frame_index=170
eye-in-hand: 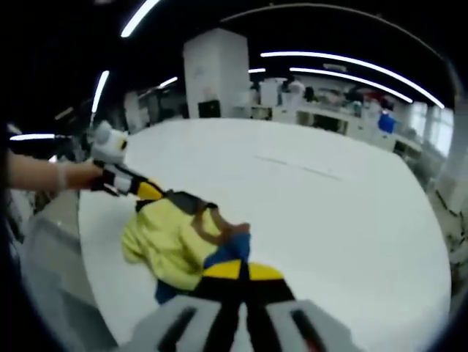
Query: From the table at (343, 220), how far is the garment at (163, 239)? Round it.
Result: 32 cm
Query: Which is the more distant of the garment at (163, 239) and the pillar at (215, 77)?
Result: the pillar
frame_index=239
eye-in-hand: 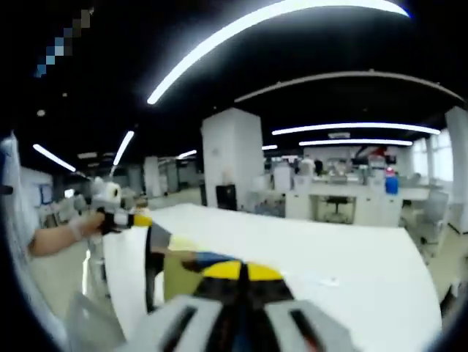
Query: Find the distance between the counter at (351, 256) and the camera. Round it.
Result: 51 cm
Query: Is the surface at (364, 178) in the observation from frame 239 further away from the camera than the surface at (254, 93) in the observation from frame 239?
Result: yes
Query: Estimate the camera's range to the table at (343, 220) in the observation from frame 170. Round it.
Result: 25 cm
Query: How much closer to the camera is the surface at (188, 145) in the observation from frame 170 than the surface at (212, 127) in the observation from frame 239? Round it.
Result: 249 cm
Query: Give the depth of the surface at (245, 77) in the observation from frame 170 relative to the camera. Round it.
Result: 264 cm
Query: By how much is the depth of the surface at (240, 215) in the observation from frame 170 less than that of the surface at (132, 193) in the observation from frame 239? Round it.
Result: 432 cm
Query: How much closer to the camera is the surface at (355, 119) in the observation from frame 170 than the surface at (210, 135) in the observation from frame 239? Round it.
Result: 164 cm
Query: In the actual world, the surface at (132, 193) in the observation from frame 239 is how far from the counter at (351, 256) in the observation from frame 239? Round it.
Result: 605 cm
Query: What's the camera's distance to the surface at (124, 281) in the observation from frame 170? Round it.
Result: 16 cm
